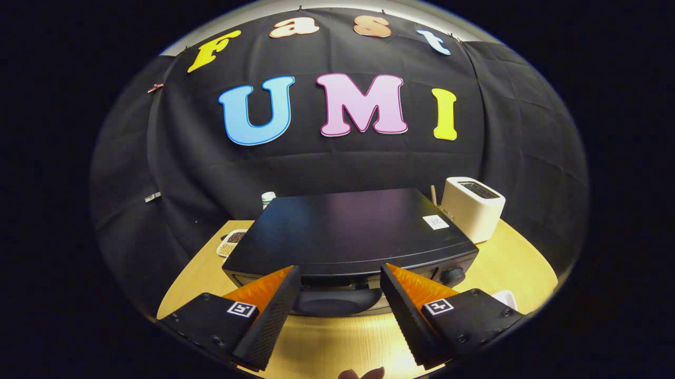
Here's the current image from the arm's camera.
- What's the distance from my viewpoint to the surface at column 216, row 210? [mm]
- approx. 700 mm
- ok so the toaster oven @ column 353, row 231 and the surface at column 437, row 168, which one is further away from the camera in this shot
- the surface at column 437, row 168
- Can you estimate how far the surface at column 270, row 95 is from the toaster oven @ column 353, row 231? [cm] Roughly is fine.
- approx. 66 cm
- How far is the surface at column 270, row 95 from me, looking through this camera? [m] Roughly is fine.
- approx. 0.52 m
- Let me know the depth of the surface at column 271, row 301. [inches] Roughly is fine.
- approx. 3 in
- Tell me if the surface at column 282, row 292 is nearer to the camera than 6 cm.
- no
